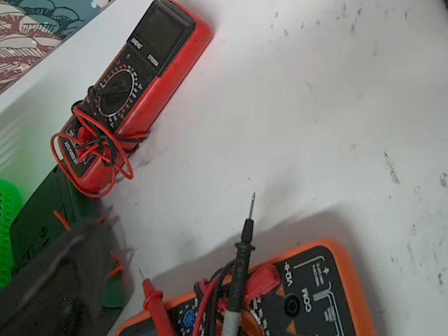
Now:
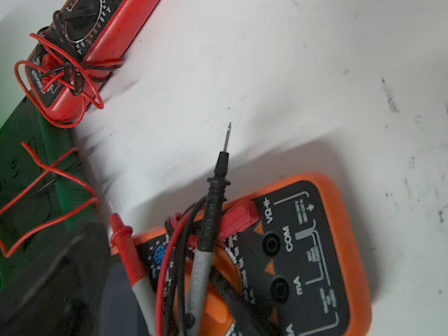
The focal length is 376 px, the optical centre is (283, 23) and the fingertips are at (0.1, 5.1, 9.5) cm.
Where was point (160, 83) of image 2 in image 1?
[184, 154]
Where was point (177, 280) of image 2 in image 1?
out of view
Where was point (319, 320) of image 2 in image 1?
out of view
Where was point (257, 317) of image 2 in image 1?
out of view
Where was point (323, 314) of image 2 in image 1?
out of view
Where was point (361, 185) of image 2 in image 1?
[369, 251]
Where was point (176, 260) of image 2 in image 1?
[206, 322]
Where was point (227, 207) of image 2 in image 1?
[252, 271]
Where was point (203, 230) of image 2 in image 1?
[231, 292]
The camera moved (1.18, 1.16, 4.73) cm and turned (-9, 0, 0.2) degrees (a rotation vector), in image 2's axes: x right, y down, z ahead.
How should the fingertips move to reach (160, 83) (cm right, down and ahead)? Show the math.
Match in image 1: (184, 154)
Lens distortion: small
With the camera's turn undone = (184, 154) rotated by (9, 0, -0.2) degrees = (188, 91)
Shift in x = 188 − 160 = 28 px
Pixels from centre = 188 − 283 = -95 px
Depth = (focal length × move right − pixels from centre × move ahead) / shift = (376 × 1.18 − (-95) × 4.73) / 28 = (443.68 − (-449.35)) / 28 = 893.03 / 28 = 31.9 cm
Right of the camera ≈ -10.5 cm
Down from the camera ≈ 4.8 cm
Offset = (right, down, depth) − fingertips = (-10.5, 4.8, 31.9) − (0.1, 5.1, 9.5) = (-10.6, -0.3, 22.4) cm
If I closed now, would that point be between the fingertips? no
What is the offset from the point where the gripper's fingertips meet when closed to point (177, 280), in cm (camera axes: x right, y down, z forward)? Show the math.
Match in image 1: out of view, so can't triangulate
Estimated depth ≈ 18.5 cm
Right of the camera ≈ -5.3 cm
Down from the camera ≈ 11.8 cm
Offset = (right, down, depth) − fingertips = (-5.3, 11.8, 18.5) − (0.1, 5.1, 9.5) = (-5.4, 6.7, 9.0) cm
If I closed now, would that point be between the fingertips? no
